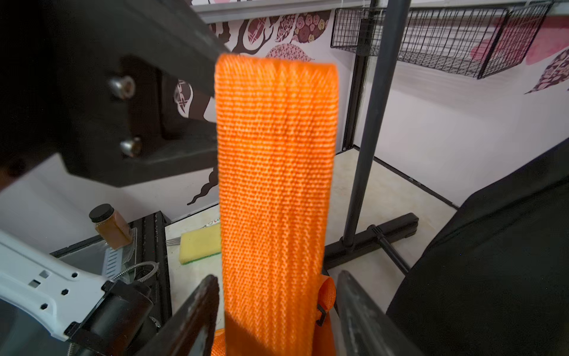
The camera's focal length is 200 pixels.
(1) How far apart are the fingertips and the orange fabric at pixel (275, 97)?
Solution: approximately 0.080 m
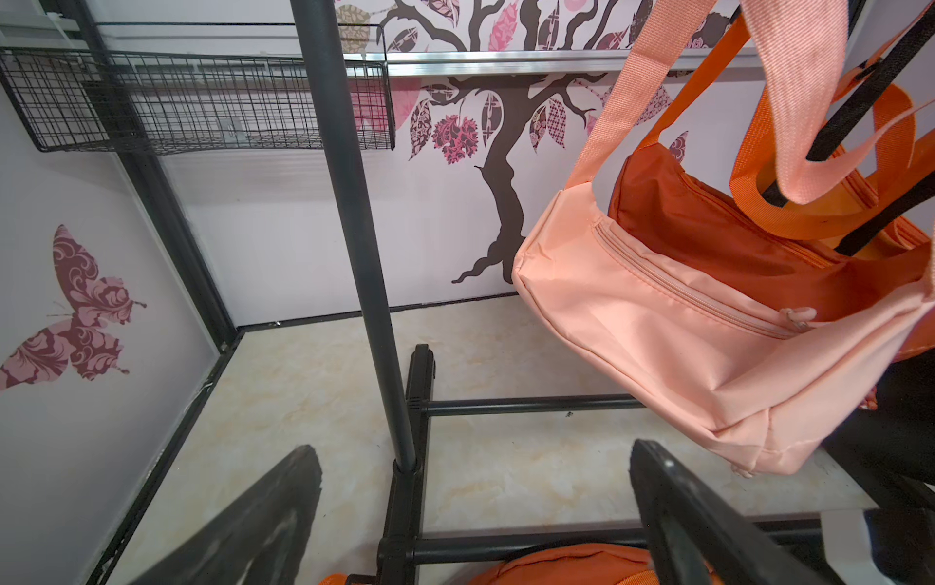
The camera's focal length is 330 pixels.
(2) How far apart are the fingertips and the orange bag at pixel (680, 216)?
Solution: approximately 0.331 m
